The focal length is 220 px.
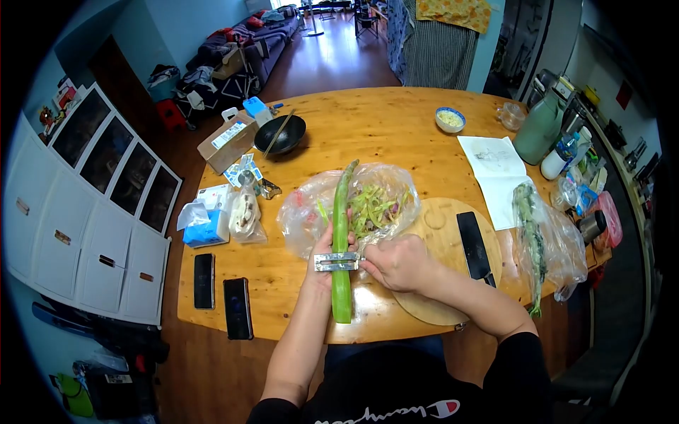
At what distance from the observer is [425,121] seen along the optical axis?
69.1 cm

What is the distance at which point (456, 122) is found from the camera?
24.77 inches

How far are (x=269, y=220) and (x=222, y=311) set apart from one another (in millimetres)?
291

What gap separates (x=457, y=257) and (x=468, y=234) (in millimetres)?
67

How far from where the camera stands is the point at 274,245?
0.564 metres

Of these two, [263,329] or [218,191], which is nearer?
[263,329]

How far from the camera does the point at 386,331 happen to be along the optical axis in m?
0.431

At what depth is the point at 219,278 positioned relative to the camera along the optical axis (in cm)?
52.8

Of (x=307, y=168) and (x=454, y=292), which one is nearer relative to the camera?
(x=454, y=292)

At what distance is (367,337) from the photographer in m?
0.436

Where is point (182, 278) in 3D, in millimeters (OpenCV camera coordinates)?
(-483, 186, 537)

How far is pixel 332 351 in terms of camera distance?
597mm

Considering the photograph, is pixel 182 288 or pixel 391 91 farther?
pixel 391 91

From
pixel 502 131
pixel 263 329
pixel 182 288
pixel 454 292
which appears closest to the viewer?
pixel 454 292

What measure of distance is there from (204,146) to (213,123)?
1.650 m

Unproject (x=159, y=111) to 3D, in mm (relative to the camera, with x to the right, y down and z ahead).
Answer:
(-2129, -1289, 1707)

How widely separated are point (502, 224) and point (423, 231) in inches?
10.68

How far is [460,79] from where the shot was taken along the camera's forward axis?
63.28 inches

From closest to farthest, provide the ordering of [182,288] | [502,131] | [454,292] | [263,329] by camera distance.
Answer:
1. [454,292]
2. [263,329]
3. [182,288]
4. [502,131]

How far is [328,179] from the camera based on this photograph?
1.915ft

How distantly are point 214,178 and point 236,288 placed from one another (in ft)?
1.383

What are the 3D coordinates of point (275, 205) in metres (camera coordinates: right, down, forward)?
(-0.178, -0.038, 0.615)

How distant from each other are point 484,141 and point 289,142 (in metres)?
0.703
